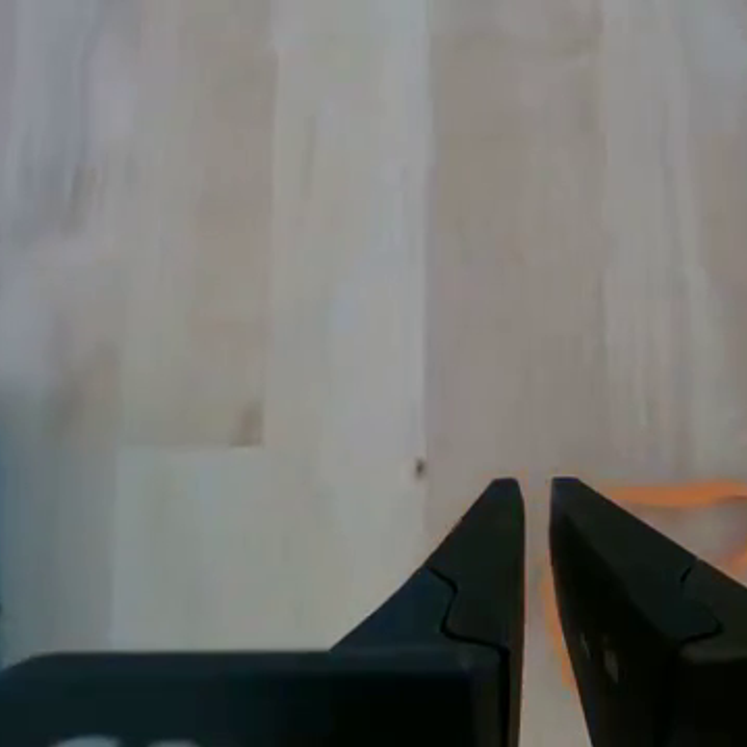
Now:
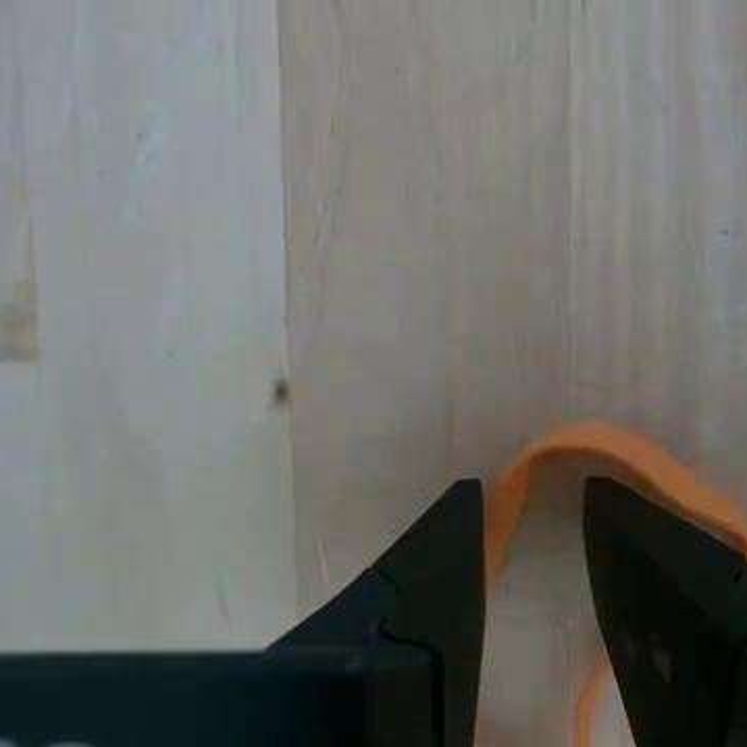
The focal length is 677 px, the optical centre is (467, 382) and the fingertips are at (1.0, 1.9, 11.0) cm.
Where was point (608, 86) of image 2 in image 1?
[629, 286]
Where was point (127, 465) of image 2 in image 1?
[317, 517]
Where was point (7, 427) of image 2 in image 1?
[240, 491]
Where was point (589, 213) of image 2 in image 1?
[619, 367]
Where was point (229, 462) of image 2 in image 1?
[384, 516]
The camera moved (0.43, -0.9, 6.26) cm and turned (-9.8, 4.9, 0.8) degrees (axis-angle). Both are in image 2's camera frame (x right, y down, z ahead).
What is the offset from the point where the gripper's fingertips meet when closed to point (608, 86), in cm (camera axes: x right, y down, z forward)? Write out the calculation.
In image 1: (629, 286)
Lens distortion: small
Corrected for the turn = (629, 286) rotated by (9.8, -4.9, -0.8) degrees = (572, 164)
Parallax in y = 164 - 86 = 78 px
Pixels from centre = 164 - 382 = -218 px
Depth = (focal length * move down - pixels from centre * move ahead) / parallax = (677 * (-0.9) - (-218) * 6.26) / 78 = (-609.3 - (-1364.68)) / 78 = 755.38 / 78 = 9.7 cm
Right of the camera = (x - centre x) * depth / focal length = (608 - 467) * 9.7 / 677 = 2.0 cm
Down from the camera = (y - centre y) * depth / focal length = (86 - 382) * 9.7 / 677 = -4.2 cm
From the fingertips = (right, down, depth) - fingertips = (2.0, -4.2, 9.7) - (1.0, 1.9, 11.0) = (1.0, -6.1, -1.3) cm
Would closing now pinch that exact spot? no
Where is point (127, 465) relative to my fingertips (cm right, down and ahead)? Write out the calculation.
In image 1: (317, 517)
Lens distortion: small
Corrected for the turn = (317, 517) rotated by (9.8, -4.9, -0.8) degrees = (260, 404)
Parallax in x = 260 - 127 = 133 px
Pixels from centre = 260 - 467 = -207 px
Depth = (focal length * move right - pixels from centre * move ahead) / parallax = (677 * 0.43 - (-207) * 6.26) / 133 = (291.11 - (-1295.82)) / 133 = 1586.93 / 133 = 11.9 cm
Right of the camera = (x - centre x) * depth / focal length = (127 - 467) * 11.9 / 677 = -6.0 cm
Down from the camera = (y - centre y) * depth / focal length = (465 - 382) * 11.9 / 677 = 1.5 cm
From the fingertips = (right, down, depth) - fingertips = (-6.0, 1.5, 11.9) - (1.0, 1.9, 11.0) = (-7.0, -0.4, 0.9) cm
Would closing now pinch that exact spot? no
